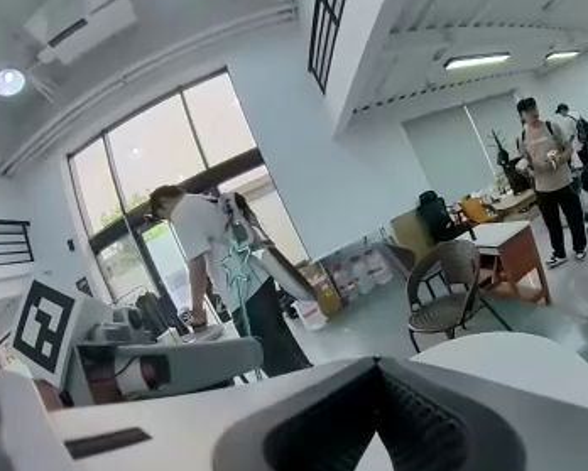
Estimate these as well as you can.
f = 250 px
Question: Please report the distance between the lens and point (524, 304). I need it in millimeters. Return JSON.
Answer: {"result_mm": 1236}

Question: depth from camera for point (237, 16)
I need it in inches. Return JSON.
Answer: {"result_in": 142.4}

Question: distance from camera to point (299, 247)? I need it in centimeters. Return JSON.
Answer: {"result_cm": 446.8}

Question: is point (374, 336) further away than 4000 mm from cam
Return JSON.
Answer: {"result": false}

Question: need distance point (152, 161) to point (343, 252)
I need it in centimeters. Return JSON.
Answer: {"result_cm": 381.6}

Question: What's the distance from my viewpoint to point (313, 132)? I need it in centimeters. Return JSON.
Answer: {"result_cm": 423.4}

